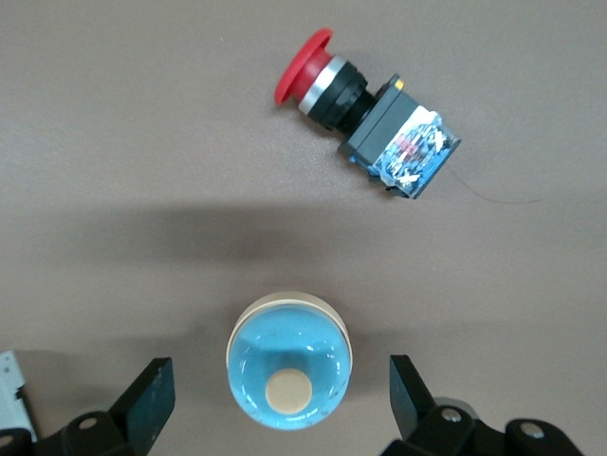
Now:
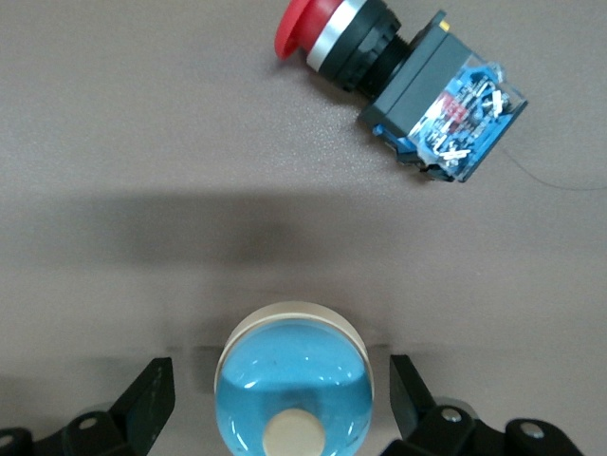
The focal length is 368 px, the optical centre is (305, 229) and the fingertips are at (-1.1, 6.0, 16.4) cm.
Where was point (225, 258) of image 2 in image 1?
[234, 257]
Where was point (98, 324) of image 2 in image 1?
[132, 310]
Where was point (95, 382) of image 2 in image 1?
[129, 357]
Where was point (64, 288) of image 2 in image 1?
[105, 281]
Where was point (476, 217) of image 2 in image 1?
[432, 224]
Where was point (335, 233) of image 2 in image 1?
[321, 237]
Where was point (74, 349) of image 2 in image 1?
[112, 330]
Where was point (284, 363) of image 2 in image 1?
[282, 336]
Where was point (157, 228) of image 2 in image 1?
[181, 233]
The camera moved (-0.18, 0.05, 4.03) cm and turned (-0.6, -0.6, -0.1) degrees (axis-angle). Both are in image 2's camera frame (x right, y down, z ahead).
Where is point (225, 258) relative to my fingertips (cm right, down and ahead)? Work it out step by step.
Same point in image 1: (234, 257)
Lens distortion: small
With the camera's turn undone = (234, 257) rotated by (0.6, 0.6, 0.1) degrees = (238, 253)
Shift in x = 238 - 225 = 13 px
Pixels from centre = 238 - 305 = -67 px
Depth = (focal length · move right - pixels from centre · move ahead) / shift = (368 · (-0.18) - (-67) · 4.03) / 13 = (-66.24 - (-270.01)) / 13 = 203.77 / 13 = 15.7 cm
Right of the camera = (x - centre x) · depth / focal length = (225 - 305) · 15.7 / 368 = -3.4 cm
Down from the camera = (y - centre y) · depth / focal length = (258 - 229) · 15.7 / 368 = 1.2 cm
From the fingertips = (right, down, depth) - fingertips = (-3.4, 1.2, 15.7) - (-1.1, 6.0, 16.4) = (-2.3, -4.8, -0.7) cm
Between the fingers? no
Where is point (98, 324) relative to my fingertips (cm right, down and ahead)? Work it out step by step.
Same point in image 1: (132, 310)
Lens distortion: small
With the camera's turn undone = (132, 310) rotated by (0.6, 0.6, 0.1) degrees = (137, 305)
Shift in x = 137 - 98 = 39 px
Pixels from centre = 137 - 305 = -168 px
Depth = (focal length · move right - pixels from centre · move ahead) / shift = (368 · (-0.18) - (-168) · 4.03) / 39 = (-66.24 - (-677.04)) / 39 = 610.8 / 39 = 15.7 cm
Right of the camera = (x - centre x) · depth / focal length = (98 - 305) · 15.7 / 368 = -8.8 cm
Down from the camera = (y - centre y) · depth / focal length = (324 - 229) · 15.7 / 368 = 4.1 cm
From the fingertips = (right, down, depth) - fingertips = (-8.8, 4.1, 15.7) - (-1.1, 6.0, 16.4) = (-7.7, -1.9, -0.7) cm
Between the fingers? no
